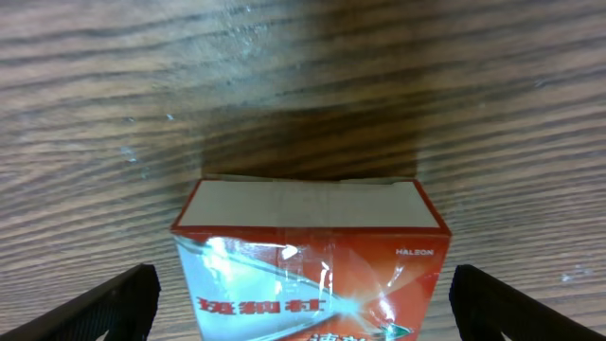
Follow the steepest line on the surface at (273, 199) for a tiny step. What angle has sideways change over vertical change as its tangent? 0 degrees
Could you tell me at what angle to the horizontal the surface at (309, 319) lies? 2 degrees
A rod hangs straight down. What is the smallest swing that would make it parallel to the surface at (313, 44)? 90 degrees
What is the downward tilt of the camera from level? 59 degrees
